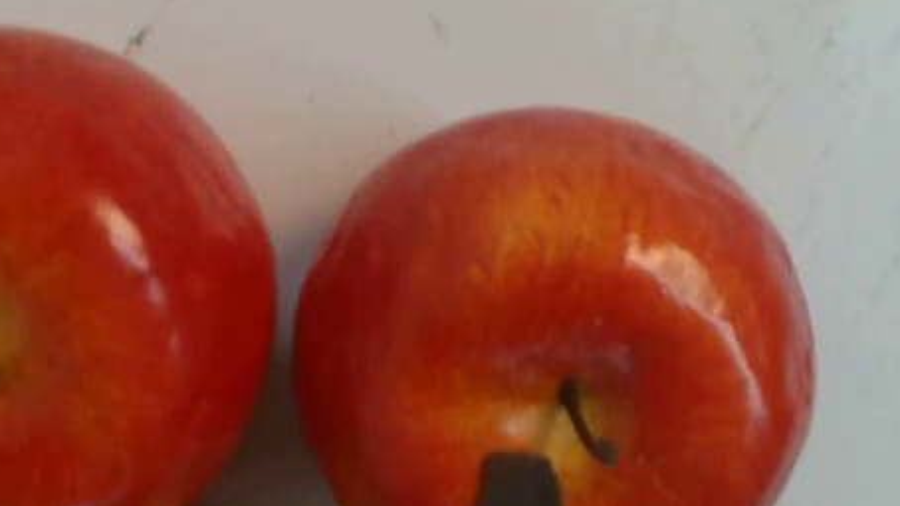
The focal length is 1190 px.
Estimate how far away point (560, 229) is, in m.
0.162
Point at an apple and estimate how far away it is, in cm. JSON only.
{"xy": [552, 282], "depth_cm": 16.1}
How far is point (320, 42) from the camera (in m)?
0.214
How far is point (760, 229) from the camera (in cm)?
17.6
